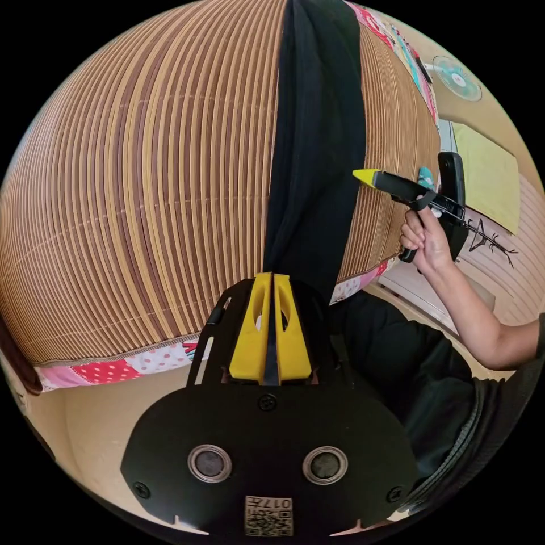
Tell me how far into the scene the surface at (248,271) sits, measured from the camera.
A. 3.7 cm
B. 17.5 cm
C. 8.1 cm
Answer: B
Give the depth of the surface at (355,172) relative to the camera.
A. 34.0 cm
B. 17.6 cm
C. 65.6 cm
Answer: B
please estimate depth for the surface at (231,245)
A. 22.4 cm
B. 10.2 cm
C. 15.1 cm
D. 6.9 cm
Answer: C
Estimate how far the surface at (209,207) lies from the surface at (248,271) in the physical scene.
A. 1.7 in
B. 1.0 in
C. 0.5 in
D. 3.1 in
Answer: D
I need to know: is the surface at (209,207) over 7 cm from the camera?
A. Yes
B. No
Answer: A
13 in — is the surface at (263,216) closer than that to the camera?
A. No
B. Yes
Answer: B
